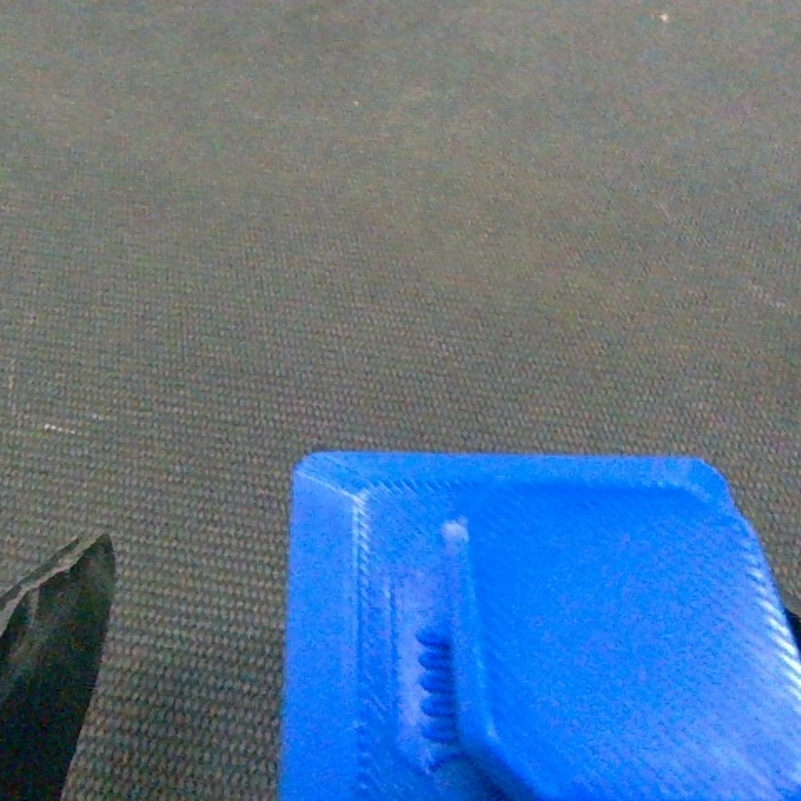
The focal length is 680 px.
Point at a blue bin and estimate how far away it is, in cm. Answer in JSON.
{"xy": [519, 626], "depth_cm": 6.0}
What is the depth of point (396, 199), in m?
0.20
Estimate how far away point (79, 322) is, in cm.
16.7
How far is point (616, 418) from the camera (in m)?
0.15
